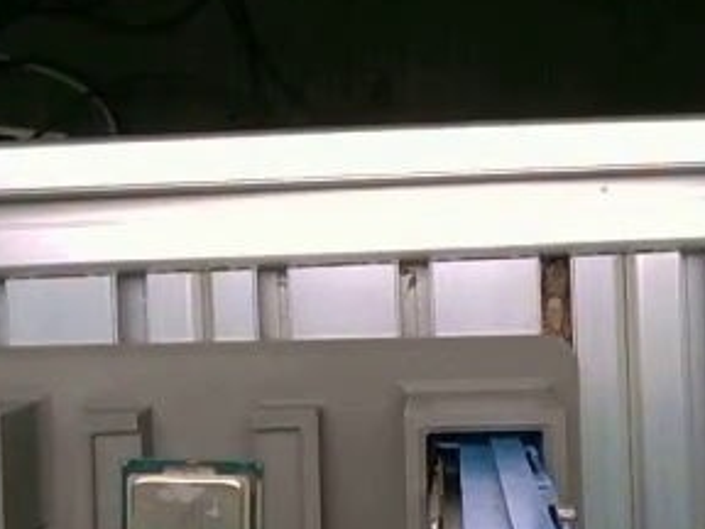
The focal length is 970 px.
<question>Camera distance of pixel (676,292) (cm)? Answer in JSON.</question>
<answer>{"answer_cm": 26.6}</answer>
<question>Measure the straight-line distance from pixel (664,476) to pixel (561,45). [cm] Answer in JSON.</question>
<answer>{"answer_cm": 88.2}</answer>
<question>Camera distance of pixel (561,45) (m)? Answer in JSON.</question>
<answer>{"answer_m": 1.079}</answer>
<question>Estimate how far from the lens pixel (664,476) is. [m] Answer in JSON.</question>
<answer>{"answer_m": 0.266}</answer>
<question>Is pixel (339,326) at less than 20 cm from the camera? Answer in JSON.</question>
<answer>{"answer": false}</answer>
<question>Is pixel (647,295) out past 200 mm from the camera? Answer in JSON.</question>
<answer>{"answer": true}</answer>
